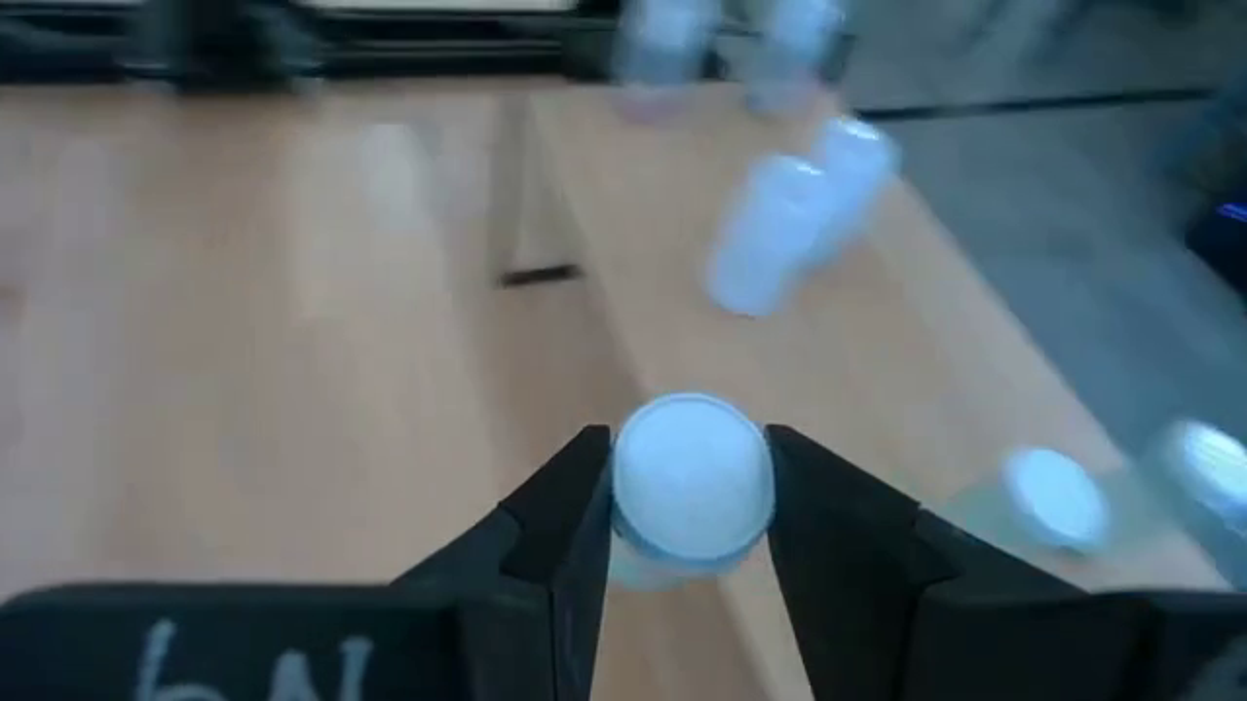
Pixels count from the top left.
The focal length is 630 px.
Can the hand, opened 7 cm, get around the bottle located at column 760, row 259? Yes.
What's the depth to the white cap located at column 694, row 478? About 9.9 cm.
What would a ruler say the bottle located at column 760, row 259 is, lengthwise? About 6.6 cm.
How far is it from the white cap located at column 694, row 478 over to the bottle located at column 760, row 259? About 16.4 cm.
